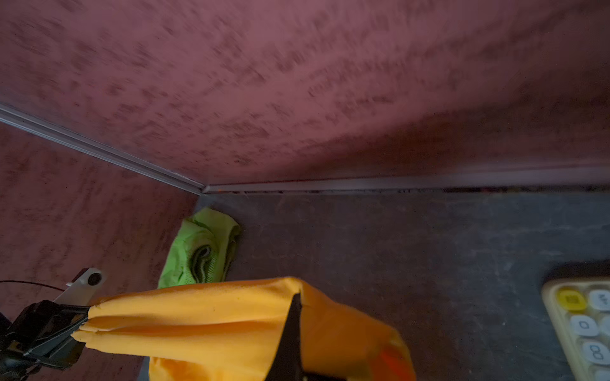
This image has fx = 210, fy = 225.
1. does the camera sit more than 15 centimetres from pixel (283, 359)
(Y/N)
N.
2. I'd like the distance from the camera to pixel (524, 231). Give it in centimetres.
25.1 centimetres.
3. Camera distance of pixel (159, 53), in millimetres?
218 millimetres.
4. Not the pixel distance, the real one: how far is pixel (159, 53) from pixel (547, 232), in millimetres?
456 millimetres.
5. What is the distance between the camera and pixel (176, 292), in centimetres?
21.2 centimetres.
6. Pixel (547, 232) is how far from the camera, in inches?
9.4 inches.
